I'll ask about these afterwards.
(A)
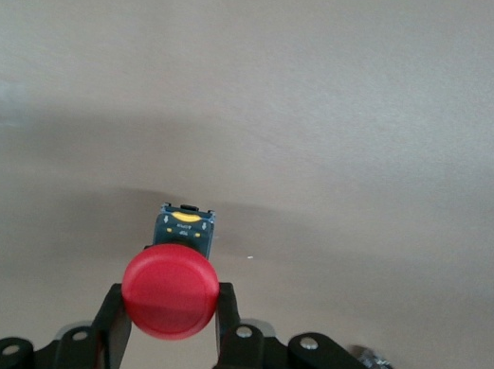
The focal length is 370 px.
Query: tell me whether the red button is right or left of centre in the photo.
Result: left
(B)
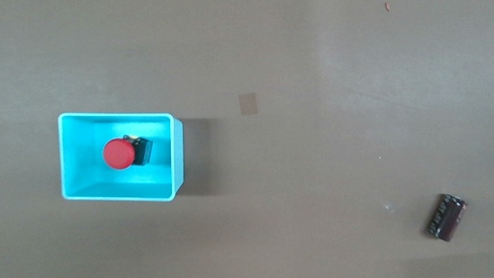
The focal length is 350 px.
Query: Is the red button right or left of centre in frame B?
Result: left
